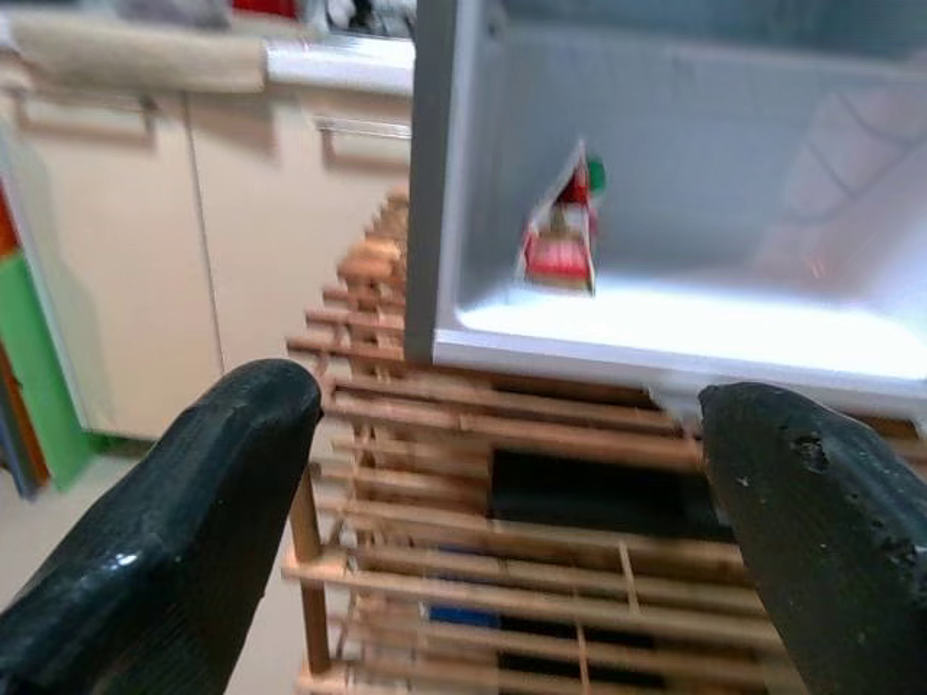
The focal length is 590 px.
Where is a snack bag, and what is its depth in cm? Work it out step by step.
Pixel: (555, 259)
Edges: (554, 285), (579, 143)
Size in the image = √((579 - 554)² + (285 - 143)²) = 144 px
Real size ≈ 11.0 cm
Depth = focal length · real size / size in the image = 590 · 11.0 / 144 = 45.1 cm
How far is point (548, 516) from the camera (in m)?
0.541
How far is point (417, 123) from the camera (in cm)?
35.1
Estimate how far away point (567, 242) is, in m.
0.459
